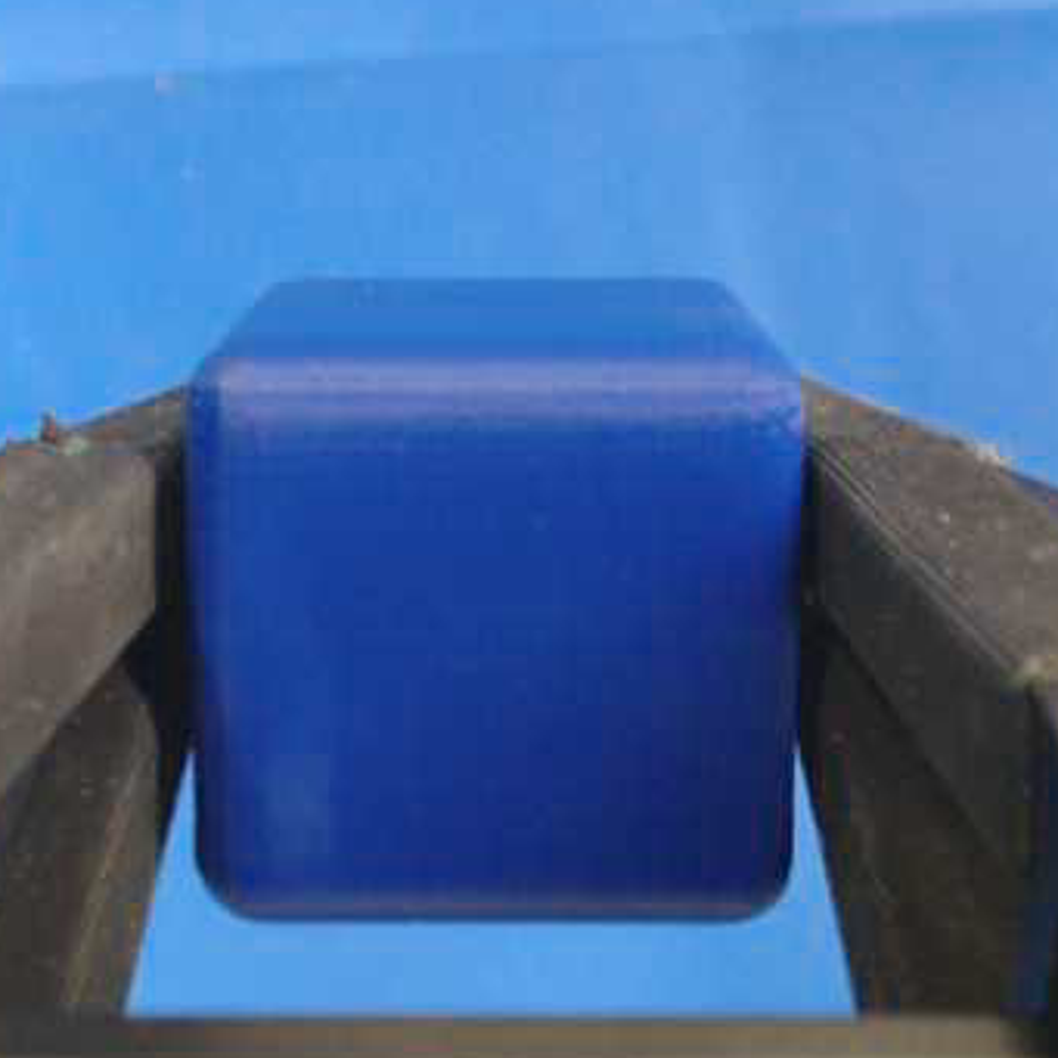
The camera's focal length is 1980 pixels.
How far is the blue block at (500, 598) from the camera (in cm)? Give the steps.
Physical size ≈ 4.0 cm
Endpoints: (193, 598), (792, 598)
Apparent size = 792 − 193 = 599 px
Depth = focal length × physical size / apparent size = 1980 × 4.0 / 599 = 13.2 cm
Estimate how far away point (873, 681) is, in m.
0.127
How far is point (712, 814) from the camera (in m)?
0.134
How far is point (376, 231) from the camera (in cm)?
31.2
